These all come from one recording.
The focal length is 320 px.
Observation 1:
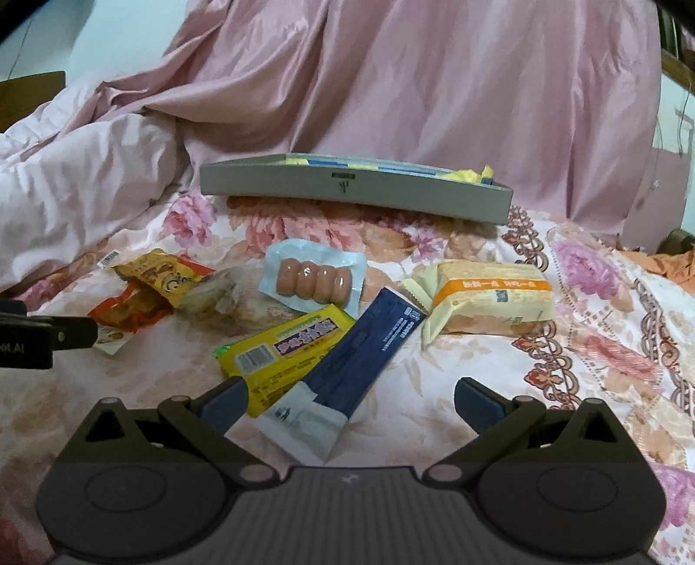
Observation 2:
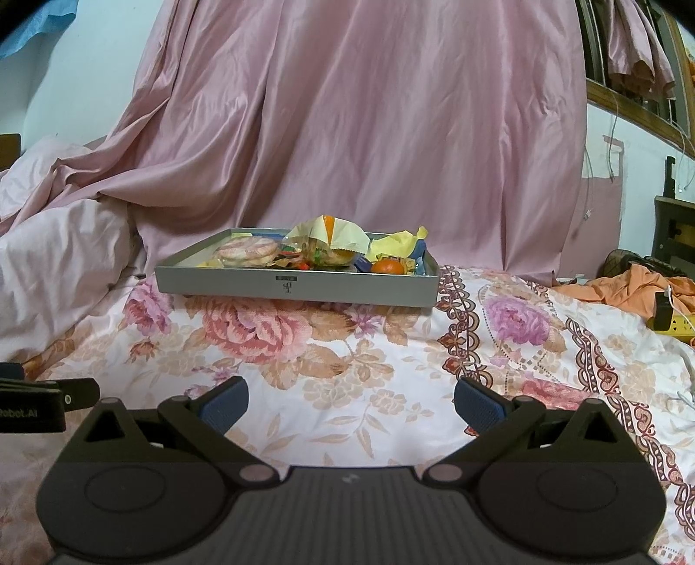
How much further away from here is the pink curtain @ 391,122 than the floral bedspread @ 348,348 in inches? Roughly 7.8 inches.
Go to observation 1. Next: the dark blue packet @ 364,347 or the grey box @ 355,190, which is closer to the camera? The dark blue packet.
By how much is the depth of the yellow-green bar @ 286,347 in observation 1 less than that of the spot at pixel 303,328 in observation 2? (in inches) 6.5 inches.
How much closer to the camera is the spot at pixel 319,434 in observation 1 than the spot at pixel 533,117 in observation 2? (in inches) 15.5 inches.
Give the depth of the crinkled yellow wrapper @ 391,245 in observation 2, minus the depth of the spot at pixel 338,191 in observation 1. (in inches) 10.0 inches.
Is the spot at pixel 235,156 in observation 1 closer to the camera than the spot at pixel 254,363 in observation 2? No.
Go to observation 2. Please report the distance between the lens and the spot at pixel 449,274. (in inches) Roughly 18.1 inches.
